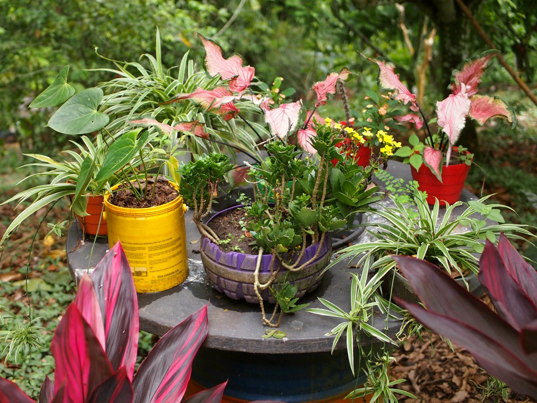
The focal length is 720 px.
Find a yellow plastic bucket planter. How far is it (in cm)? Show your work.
Position in the image: (151, 242)
Edge pixels: (118, 185), (175, 285)
Size in the image = sqrt((175 - 118)^2 + (285 - 185)^2) = 115 px
Physical size ≈ 26.9 cm
Depth = focal length * physical size / size in the image = 720 * 26.9 / 115 = 168.4 cm
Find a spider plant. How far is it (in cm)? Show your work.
Position in the image: (433, 235)
Edge pixels: (341, 250), (527, 226)
Size in the image = sqrt((527 - 341)^2 + (250 - 226)^2) = 188 px
Physical size ≈ 44.4 cm
Depth = focal length * physical size / size in the image = 720 * 44.4 / 188 = 170.0 cm
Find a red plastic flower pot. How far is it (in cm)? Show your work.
Position in the image: (444, 186)
Edge pixels: (413, 179), (465, 180)
Size in the image = sqrt((465 - 413)^2 + (180 - 179)^2) = 52 px
Physical size ≈ 15.1 cm
Depth = focal length * physical size / size in the image = 720 * 15.1 / 52 = 209.1 cm
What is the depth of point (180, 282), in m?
1.750
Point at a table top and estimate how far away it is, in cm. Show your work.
Position in the image: (236, 313)
Edge pixels: (72, 274), (398, 323)
Size in the image = sqrt((398 - 72)^2 + (323 - 274)^2) = 330 px
Physical size ≈ 75.3 cm
Depth = focal length * physical size / size in the image = 720 * 75.3 / 330 = 164.3 cm
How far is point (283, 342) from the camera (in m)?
1.538
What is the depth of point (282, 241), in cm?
152.4
